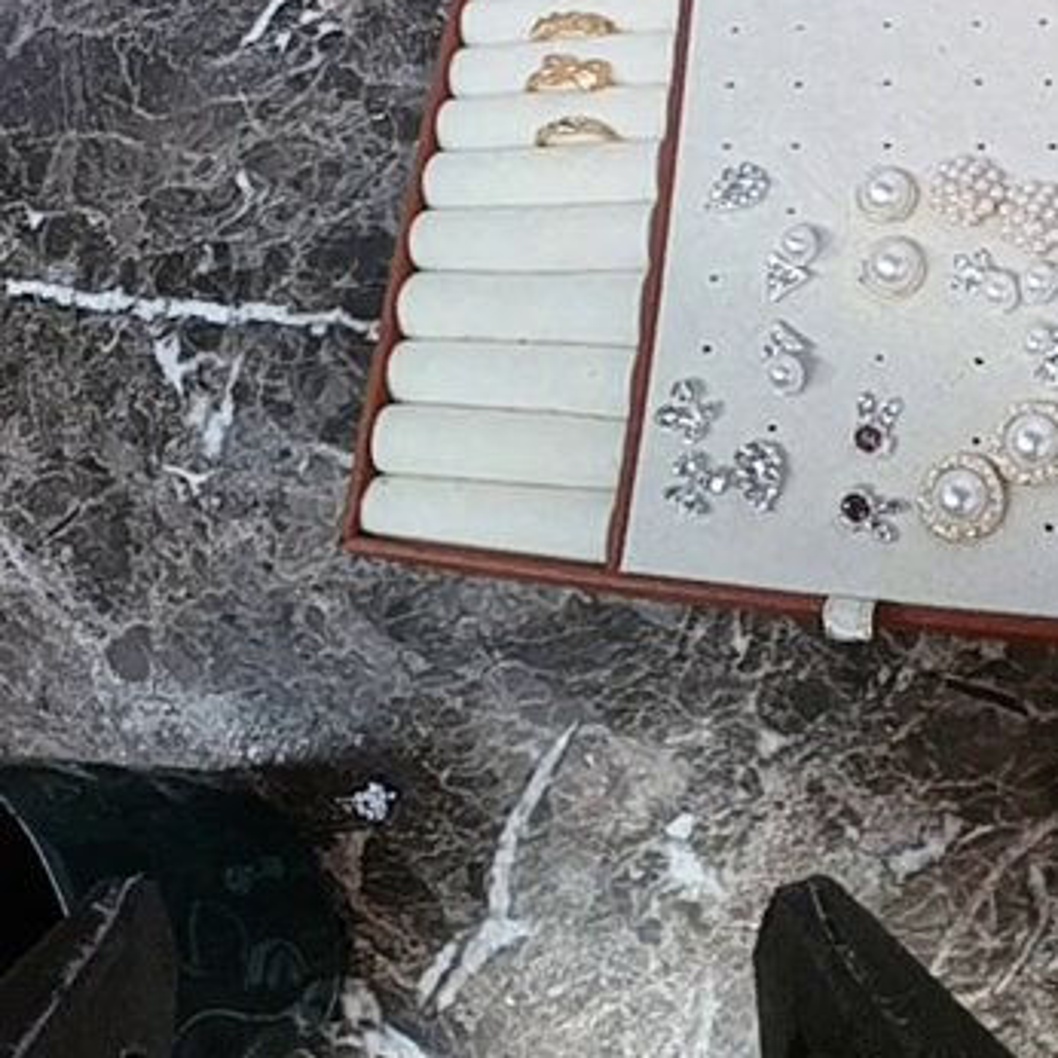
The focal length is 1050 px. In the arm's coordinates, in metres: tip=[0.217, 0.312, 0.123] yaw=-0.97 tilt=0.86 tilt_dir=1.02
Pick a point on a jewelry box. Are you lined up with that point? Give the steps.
Jewelry box: pixel (879, 264)
Spot straight below the gripper: (715, 829)
Gap right in the image: about 0.043 m
Gap up in the image: about 0.102 m
Image right, in the arm's axes = (cos(yaw), sin(yaw)) = (cos(-0.97), sin(-0.97)) = (0.565, -0.825)
Image up, in the arm's axes = (-sin(yaw), cos(yaw)) = (0.825, 0.565)
Move = gap right * image right + gap up * image up = 0.043 * (0.565, -0.825) + 0.102 * (0.825, 0.565) = (0.108, 0.022) m
New position = tip + move = (0.217, 0.312) + (0.108, 0.022) = (0.325, 0.334) m
Distance to move = sqrt(0.108^2 + 0.022^2) = 0.110 m
Lined up (within 0.02 m)? 0.110 >= 0.02, so no
